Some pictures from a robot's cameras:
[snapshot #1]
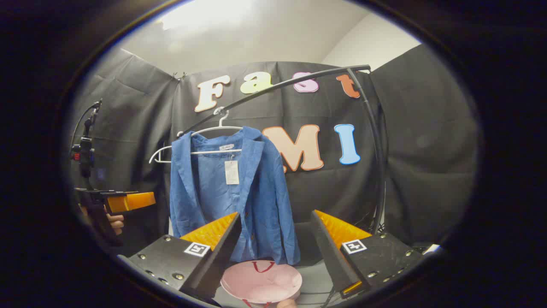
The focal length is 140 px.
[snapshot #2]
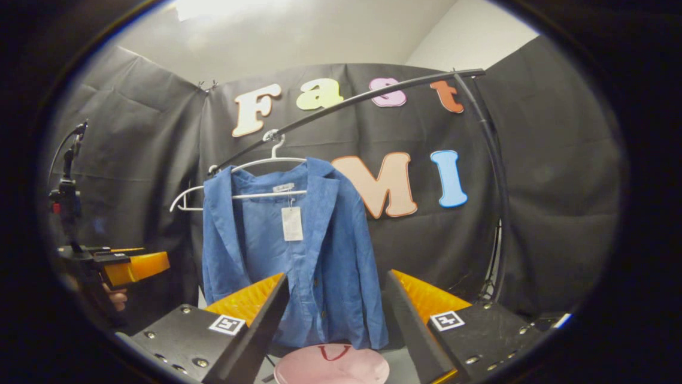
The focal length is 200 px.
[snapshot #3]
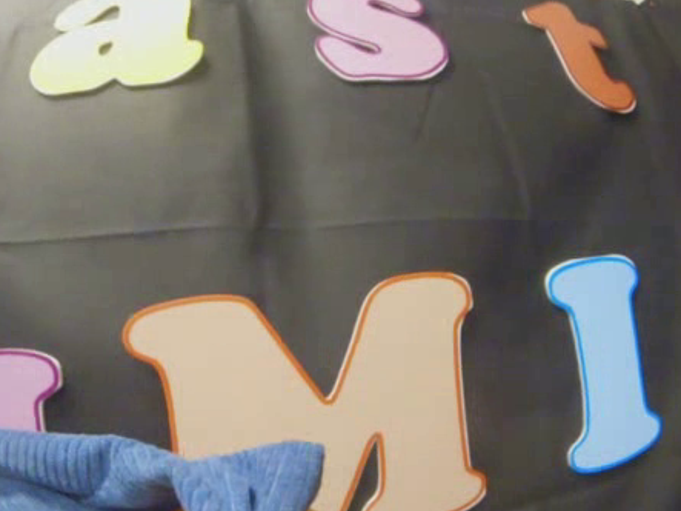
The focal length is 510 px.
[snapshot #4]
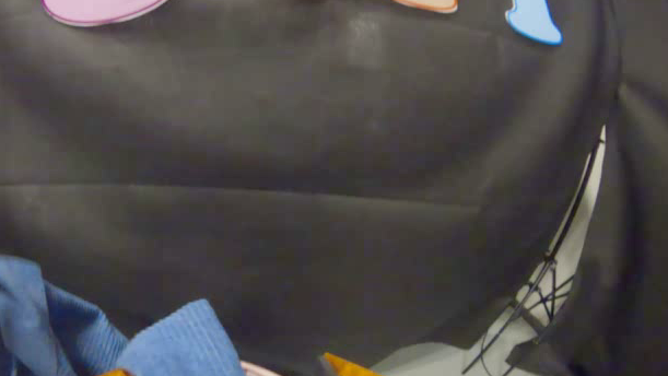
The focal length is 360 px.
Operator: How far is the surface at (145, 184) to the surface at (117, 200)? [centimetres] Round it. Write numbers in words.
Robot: six centimetres
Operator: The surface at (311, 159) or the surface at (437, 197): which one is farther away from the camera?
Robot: the surface at (437, 197)
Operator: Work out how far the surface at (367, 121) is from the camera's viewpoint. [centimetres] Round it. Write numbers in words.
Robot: fifty-five centimetres
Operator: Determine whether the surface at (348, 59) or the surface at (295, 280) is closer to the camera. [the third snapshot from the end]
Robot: the surface at (295, 280)
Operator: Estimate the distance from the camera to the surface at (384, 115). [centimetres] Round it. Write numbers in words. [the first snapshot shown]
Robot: seventy-five centimetres
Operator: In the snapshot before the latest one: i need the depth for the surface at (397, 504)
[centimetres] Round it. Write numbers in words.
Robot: forty-three centimetres
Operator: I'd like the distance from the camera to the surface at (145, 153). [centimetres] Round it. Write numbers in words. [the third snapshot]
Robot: forty-eight centimetres
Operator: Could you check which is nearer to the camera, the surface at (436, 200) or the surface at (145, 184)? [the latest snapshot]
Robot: the surface at (145, 184)
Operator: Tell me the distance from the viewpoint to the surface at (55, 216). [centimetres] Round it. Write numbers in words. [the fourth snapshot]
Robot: forty-seven centimetres
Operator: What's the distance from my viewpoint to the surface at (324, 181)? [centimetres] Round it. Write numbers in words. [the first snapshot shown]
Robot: seventy-nine centimetres
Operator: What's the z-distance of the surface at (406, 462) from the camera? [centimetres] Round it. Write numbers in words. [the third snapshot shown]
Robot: forty-five centimetres
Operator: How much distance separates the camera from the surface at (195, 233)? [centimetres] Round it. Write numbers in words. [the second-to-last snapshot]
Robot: forty-seven centimetres
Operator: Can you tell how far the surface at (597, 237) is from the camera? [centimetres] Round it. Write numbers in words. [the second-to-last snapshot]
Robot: fifty-eight centimetres
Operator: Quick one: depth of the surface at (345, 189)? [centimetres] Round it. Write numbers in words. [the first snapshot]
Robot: seventy-nine centimetres
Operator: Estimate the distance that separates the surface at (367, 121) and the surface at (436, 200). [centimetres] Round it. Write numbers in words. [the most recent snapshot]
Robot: twenty-two centimetres
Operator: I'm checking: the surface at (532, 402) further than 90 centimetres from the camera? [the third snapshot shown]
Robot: no
